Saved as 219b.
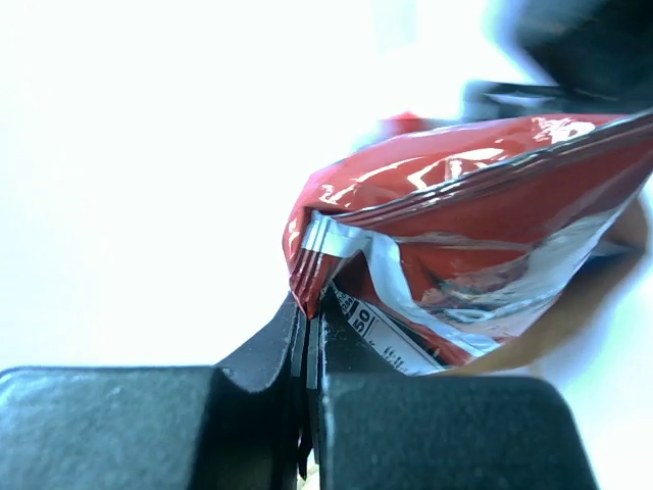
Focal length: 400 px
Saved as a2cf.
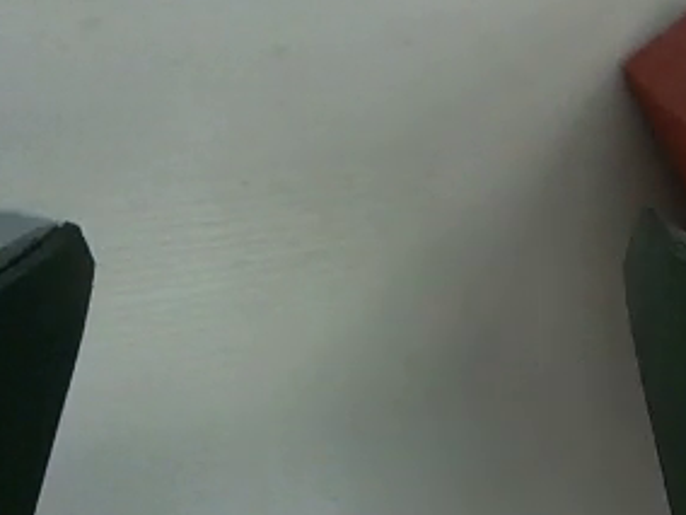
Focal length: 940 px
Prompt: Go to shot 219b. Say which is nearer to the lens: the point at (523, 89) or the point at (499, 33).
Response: the point at (499, 33)

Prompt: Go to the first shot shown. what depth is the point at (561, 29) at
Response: About 0.170 m.

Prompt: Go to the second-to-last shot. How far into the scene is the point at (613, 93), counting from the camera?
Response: Its depth is about 0.186 m.

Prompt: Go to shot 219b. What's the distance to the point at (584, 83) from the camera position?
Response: About 0.187 m.

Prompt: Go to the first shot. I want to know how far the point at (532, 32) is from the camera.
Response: Roughly 0.177 m from the viewpoint.

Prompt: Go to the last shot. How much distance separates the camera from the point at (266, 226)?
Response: Roughly 0.362 m.

